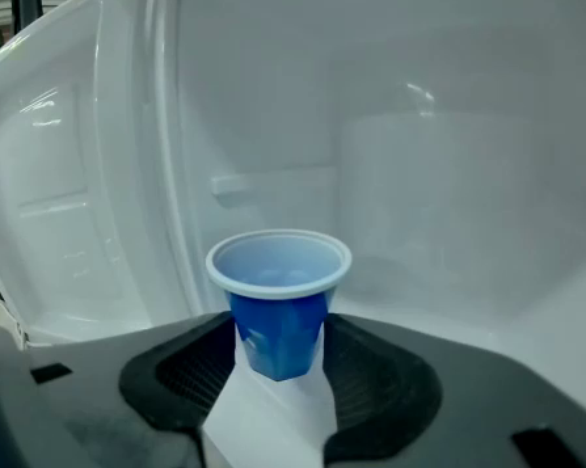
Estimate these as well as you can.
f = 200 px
Input: If you measured from the camera, would point (164, 205) or point (449, 231) be closer?
Output: Point (164, 205)
Input: If I drew a straight line from point (388, 227) to point (164, 205), how long would it be, in m? Roughly is fine.
Output: Approx. 0.19m
Input: what depth is point (392, 248) at
I need it in m. Roughly is fine.
Output: Approx. 0.19m
Input: does point (283, 261) sit closer to the lens than point (206, 307) does
Output: Yep
Input: What distance is point (441, 310) from the camera at, in m? Roughly is fine.
Output: Approx. 0.17m
Input: camera to point (388, 227) distance pls
I need it in m. Roughly is fine.
Output: Approx. 0.19m
